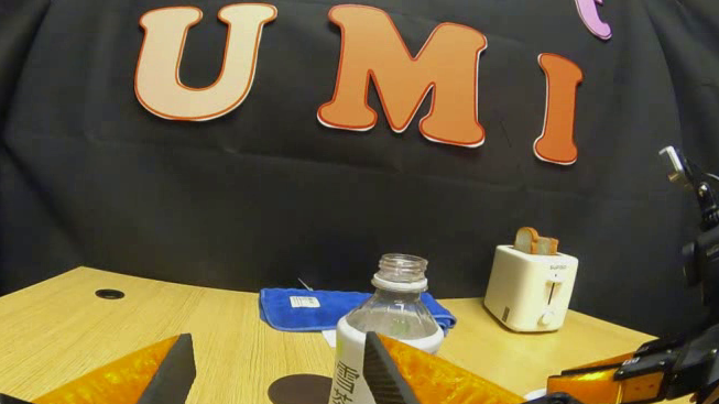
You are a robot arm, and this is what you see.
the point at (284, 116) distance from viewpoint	0.647 metres
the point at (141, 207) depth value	0.601 metres
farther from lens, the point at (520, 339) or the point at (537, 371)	the point at (520, 339)
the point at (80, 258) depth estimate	0.576 metres
